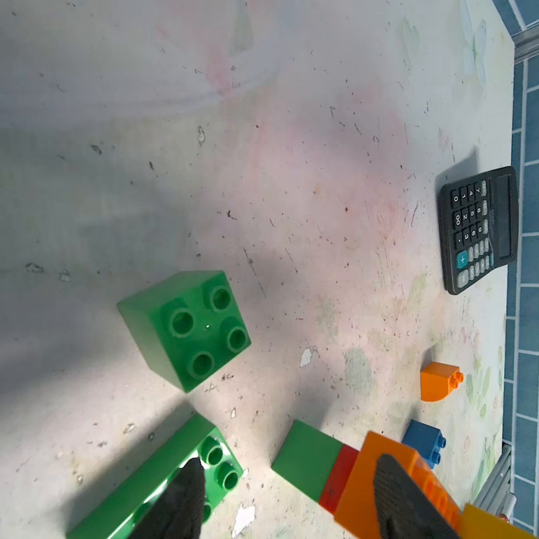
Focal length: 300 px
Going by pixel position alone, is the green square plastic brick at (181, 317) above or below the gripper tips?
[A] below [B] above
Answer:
[B] above
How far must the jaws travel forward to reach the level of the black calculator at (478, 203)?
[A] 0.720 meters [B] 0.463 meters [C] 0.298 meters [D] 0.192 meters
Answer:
[C] 0.298 meters
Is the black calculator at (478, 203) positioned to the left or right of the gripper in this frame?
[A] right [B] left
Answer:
[A] right
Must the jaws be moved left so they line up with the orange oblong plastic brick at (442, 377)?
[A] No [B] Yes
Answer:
[A] No
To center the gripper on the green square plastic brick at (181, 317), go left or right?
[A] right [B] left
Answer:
[B] left
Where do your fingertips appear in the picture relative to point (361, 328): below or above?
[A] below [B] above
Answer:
[A] below
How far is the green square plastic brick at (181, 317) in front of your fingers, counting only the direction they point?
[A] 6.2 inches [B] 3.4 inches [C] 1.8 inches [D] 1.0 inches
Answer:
[D] 1.0 inches
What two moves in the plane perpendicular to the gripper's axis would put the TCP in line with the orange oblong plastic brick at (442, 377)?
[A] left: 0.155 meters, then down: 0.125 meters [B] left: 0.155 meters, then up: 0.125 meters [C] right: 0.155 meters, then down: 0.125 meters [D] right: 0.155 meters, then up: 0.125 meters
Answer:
[C] right: 0.155 meters, then down: 0.125 meters
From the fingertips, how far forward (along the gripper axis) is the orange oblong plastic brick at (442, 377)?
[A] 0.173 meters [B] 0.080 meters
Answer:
[A] 0.173 meters
